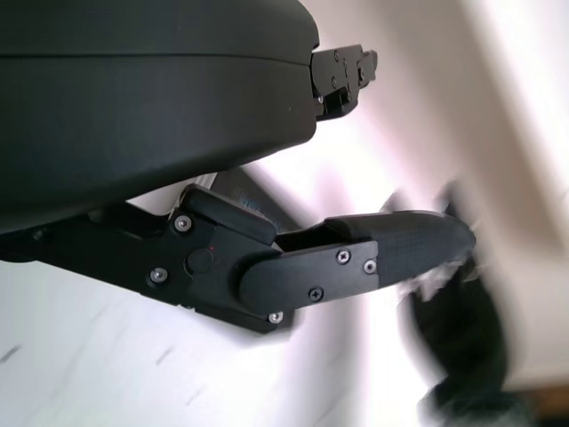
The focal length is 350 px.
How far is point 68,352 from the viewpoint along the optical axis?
0.548ft

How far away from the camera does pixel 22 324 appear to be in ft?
0.52

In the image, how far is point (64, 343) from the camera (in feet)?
0.55
